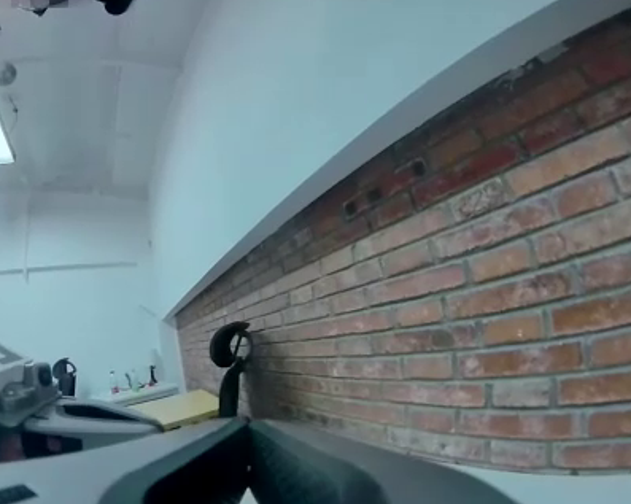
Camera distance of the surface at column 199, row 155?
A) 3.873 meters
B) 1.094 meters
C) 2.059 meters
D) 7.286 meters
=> B
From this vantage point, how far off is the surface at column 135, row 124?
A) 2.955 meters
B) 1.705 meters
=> B
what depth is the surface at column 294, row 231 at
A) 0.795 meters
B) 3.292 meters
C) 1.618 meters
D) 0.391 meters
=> A
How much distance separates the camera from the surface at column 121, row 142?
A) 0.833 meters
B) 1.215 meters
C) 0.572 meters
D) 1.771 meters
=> D
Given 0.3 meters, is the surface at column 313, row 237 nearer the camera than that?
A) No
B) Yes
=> A
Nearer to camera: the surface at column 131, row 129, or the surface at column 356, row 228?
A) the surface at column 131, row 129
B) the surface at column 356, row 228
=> B
